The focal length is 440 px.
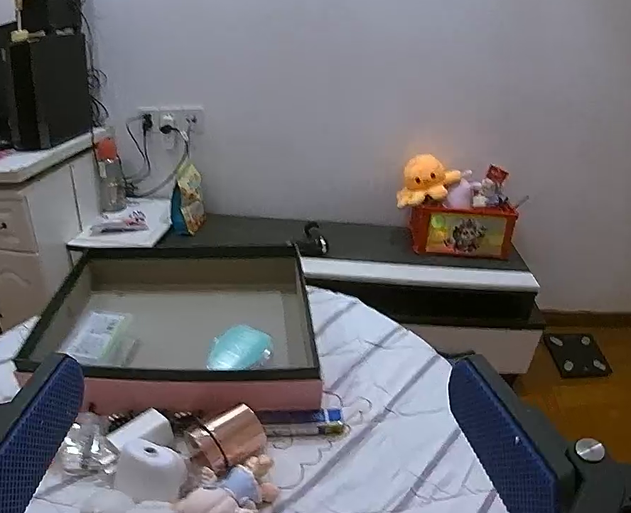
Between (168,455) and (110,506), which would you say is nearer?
(110,506)

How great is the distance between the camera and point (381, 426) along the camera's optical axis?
36.9cm

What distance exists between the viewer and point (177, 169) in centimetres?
149.5

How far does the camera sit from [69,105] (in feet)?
4.014

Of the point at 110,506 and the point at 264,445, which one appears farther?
the point at 264,445

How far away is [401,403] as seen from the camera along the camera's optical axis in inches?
15.49

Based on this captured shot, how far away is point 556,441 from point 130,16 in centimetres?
162.7

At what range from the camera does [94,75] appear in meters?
1.367

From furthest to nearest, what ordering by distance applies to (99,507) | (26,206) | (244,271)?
(26,206) > (244,271) > (99,507)

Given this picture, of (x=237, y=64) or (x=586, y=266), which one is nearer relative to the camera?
(x=237, y=64)

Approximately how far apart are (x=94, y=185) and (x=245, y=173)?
54.3cm

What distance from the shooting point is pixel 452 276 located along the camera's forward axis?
1.239 m

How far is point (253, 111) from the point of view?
55.31 inches

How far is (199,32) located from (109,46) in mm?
353

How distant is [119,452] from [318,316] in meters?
0.286

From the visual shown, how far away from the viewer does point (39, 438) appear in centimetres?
7.4

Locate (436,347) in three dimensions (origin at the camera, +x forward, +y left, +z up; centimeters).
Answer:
(129.4, -37.5, -27.9)

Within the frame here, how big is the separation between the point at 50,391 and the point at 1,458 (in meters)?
0.024

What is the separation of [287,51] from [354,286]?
2.542 feet

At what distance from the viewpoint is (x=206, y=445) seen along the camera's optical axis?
30.1 centimetres

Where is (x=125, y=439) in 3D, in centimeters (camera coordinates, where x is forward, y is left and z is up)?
(29.5, 14.2, -14.4)

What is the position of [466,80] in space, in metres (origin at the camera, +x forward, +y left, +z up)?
(1.309, -0.512, 0.568)

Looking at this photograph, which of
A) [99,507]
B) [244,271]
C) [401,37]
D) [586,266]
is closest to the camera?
[99,507]
